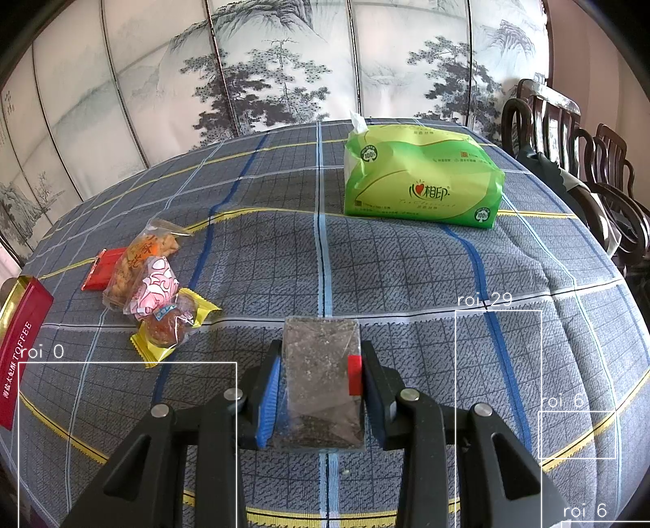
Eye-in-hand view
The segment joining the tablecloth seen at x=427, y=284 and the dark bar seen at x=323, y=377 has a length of 9 cm.
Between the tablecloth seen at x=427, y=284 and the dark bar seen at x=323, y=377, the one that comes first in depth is the dark bar.
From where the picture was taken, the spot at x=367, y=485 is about 8 cm away.
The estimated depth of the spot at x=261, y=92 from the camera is 72 cm.
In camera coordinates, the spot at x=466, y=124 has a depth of 82 cm.
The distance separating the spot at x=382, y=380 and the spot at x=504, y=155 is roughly 45 cm.
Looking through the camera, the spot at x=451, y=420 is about 6 cm away.
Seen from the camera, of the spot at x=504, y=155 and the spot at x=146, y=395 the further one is the spot at x=504, y=155.
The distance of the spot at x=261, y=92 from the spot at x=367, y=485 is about 104 cm.
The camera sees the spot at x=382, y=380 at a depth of 8 cm.
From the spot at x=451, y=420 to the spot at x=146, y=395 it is 17 cm.
